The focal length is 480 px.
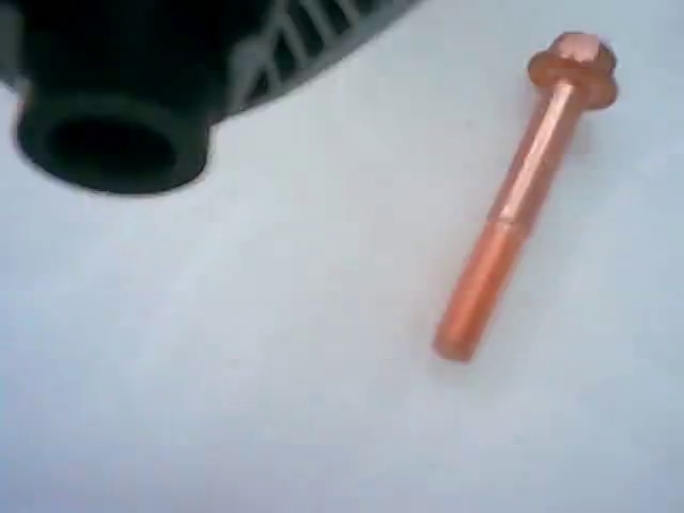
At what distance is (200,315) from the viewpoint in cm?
24.9

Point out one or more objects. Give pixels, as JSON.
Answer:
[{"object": "black sleeve", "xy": [112, 122]}]

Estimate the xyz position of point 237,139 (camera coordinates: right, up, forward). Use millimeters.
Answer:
(-47, 52, 232)

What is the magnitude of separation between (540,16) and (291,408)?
0.734 feet

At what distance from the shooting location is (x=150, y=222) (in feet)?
0.793

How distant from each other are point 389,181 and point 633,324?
140 mm

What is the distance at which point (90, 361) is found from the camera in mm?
256

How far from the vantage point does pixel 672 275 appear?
23.6cm

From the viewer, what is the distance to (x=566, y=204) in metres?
0.233

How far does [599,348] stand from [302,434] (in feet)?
0.515

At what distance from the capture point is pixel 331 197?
0.236 m

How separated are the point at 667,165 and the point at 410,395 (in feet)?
0.544

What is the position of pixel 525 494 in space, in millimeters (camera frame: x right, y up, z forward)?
(101, -131, 259)

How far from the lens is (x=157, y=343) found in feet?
0.828

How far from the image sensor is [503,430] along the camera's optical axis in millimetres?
253
